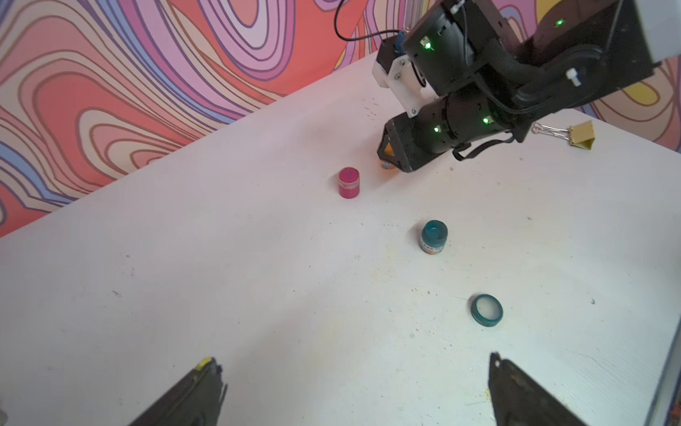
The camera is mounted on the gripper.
measured depth of the surface at (304, 359):
0.300 metres.
depth excess of the surface at (606, 184) over the surface at (425, 233):
0.063 metres.
the surface at (503, 252) vs the surface at (648, 88) nearer:
The surface at (503, 252).
d(the surface at (503, 252), the surface at (606, 184)):
0.234 metres.
the surface at (579, 403) range from camera:
0.259 metres.
